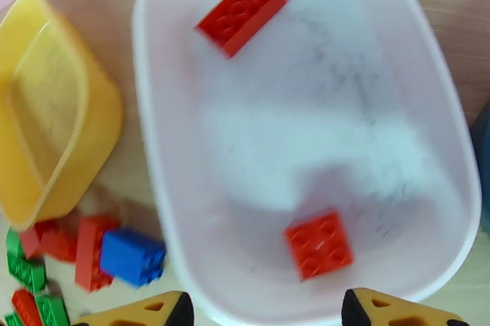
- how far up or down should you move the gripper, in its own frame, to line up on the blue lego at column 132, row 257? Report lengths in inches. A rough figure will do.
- 3 inches down.
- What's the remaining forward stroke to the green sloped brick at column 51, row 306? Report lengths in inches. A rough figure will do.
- 3 inches.
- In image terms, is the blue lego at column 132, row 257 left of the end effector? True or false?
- True.
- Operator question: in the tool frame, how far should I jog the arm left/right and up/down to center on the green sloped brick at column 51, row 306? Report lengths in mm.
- 220 millimetres left; 158 millimetres down.
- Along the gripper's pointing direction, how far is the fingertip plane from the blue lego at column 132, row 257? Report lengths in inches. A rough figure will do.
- 3 inches.
